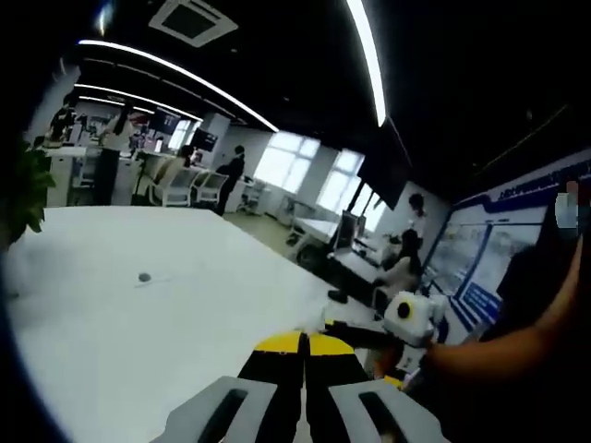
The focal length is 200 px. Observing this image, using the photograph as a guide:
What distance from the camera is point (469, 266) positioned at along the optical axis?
5.864 ft

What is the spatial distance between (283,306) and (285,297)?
0.202 ft

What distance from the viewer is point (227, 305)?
0.479m

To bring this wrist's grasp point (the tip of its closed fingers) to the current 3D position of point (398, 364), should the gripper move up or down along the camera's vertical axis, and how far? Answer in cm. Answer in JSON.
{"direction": "down", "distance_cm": 11.9}

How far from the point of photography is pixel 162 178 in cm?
181.6

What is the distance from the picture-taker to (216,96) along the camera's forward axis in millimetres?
3513

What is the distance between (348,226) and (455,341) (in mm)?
1608

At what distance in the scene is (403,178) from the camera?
3.667 ft

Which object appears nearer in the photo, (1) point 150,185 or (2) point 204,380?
(2) point 204,380

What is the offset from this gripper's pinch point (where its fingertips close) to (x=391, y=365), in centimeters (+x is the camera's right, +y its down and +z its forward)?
(13.1, 13.5, 10.0)

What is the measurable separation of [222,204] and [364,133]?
300.6 centimetres

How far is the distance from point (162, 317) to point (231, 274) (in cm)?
31.6

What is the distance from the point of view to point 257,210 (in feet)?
14.734

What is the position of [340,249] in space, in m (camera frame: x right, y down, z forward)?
(0.191, 0.058, 1.052)

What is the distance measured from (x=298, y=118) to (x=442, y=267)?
13.669 feet

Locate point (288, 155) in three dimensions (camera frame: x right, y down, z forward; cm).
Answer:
(-42.2, -214.1, 468.9)

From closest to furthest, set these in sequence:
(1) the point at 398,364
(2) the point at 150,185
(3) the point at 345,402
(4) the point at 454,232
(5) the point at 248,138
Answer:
(3) the point at 345,402 < (1) the point at 398,364 < (2) the point at 150,185 < (4) the point at 454,232 < (5) the point at 248,138

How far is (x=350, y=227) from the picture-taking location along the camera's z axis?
1.105 metres

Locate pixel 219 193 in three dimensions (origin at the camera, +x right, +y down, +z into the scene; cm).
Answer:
(-140.6, -74.9, 293.3)

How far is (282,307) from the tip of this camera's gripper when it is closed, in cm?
49.3

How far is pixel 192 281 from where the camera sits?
49.0 centimetres

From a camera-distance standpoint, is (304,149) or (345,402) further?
(304,149)

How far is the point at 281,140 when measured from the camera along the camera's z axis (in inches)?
186.69

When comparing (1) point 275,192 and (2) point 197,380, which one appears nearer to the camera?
(2) point 197,380

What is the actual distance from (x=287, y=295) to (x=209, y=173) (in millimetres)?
2530

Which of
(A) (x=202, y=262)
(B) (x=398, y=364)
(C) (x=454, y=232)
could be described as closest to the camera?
(B) (x=398, y=364)

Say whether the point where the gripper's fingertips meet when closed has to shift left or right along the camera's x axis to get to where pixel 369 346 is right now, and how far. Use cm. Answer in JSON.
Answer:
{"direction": "right", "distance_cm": 10.5}
